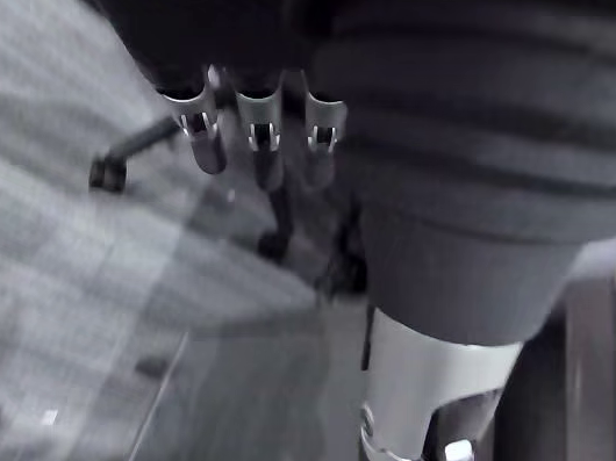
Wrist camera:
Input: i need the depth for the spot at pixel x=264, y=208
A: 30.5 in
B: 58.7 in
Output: A
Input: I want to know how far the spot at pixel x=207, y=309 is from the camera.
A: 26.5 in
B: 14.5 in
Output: A
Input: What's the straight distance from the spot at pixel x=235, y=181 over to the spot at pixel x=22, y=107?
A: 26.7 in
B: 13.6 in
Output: B
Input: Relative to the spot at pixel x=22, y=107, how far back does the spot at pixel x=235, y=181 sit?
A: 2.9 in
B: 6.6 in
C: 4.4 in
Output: B
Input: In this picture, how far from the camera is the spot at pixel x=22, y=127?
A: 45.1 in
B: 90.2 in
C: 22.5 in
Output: C
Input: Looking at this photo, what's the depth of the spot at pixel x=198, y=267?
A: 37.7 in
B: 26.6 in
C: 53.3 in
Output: B
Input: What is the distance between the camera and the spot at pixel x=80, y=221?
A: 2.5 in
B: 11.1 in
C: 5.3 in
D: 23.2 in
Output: D
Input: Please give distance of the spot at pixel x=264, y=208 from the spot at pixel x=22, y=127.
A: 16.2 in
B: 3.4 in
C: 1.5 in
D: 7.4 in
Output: A
